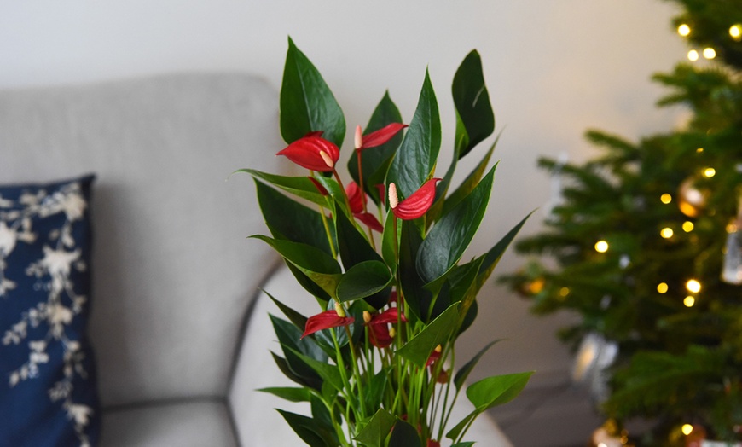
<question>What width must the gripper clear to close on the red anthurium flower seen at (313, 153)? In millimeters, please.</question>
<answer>around 37 mm</answer>
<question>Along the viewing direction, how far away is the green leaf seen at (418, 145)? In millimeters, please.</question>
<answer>around 1144 mm</answer>
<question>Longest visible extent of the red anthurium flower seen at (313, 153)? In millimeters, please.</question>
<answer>around 59 mm</answer>
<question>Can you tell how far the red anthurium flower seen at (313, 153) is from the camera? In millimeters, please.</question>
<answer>around 1132 mm</answer>
